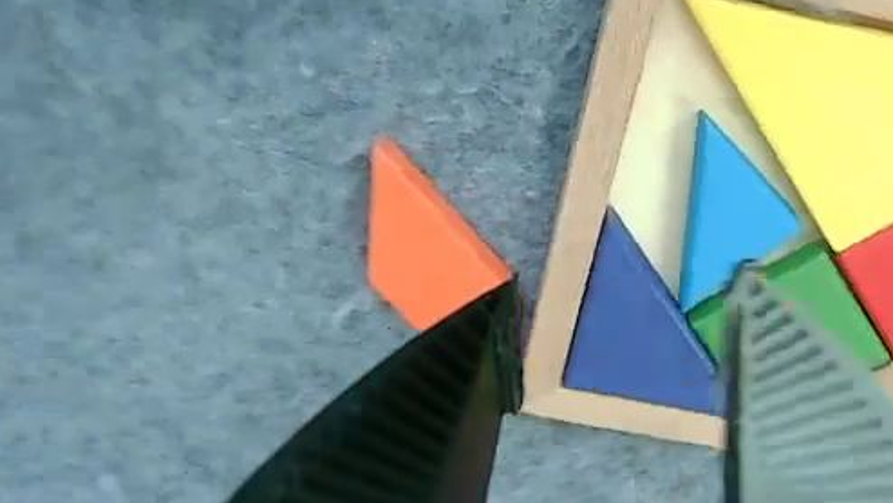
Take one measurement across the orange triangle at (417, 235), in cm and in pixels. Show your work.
True size ≈ 2.6 cm
Edges: (369, 280), (450, 205)
Size in pixels = sqrt((450 - 369)^2 + (280 - 205)^2) = 110 px
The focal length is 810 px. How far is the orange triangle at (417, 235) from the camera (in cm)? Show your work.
Distance = focal length * true size / size in pixels = 810 * 2.6 / 110 = 19.1 cm
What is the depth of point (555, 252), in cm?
18.7
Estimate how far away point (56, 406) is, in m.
0.21
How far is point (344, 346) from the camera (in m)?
0.21
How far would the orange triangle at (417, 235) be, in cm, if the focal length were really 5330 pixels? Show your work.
Distance = focal length * true size / size in pixels = 5330 * 2.6 / 110 = 126.0 cm
